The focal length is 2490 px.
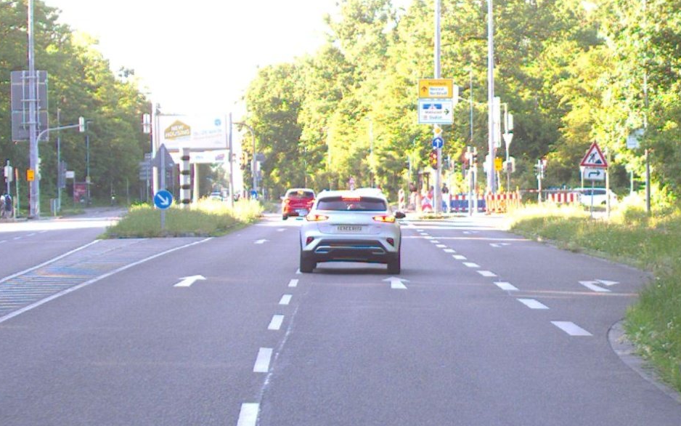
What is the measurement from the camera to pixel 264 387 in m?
18.7

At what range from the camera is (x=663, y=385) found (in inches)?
769

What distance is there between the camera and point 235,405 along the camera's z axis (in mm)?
17266

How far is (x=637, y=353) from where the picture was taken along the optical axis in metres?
23.4
